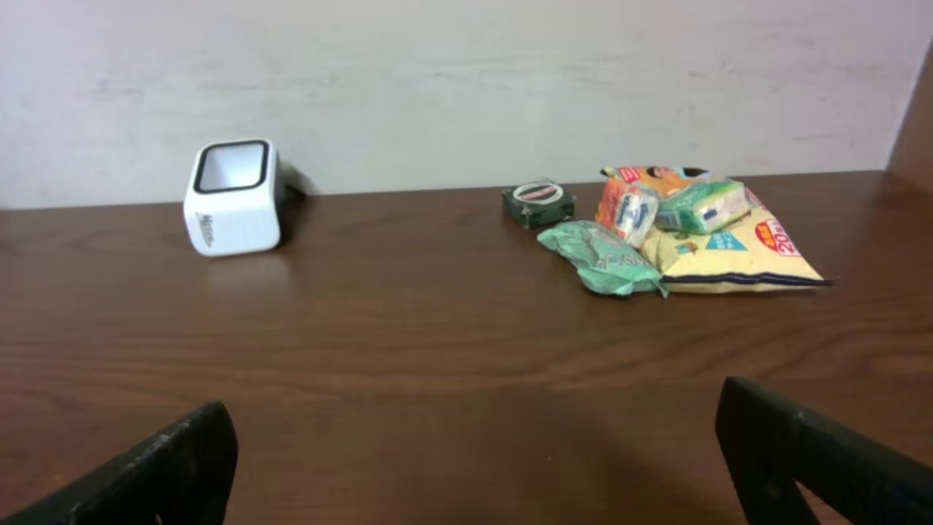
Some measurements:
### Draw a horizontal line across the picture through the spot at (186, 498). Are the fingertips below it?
No.

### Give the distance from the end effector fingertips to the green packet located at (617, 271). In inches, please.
The fingertips are 12.7 inches from the green packet located at (617, 271).

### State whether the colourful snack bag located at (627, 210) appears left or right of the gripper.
Going by the photo, right.

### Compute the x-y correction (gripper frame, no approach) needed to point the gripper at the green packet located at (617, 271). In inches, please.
Aligning the claw with the green packet located at (617, 271) in the gripper's own frame takes 5.0 inches right and 3.9 inches down.

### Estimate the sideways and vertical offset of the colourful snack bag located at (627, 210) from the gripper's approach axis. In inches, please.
The alignment correction needed for the colourful snack bag located at (627, 210) in the gripper's own frame is 5.9 inches right and 2.6 inches down.

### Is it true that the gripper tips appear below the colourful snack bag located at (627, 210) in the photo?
Yes.

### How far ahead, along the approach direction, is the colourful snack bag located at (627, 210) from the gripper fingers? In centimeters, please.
34.2 centimeters forward.

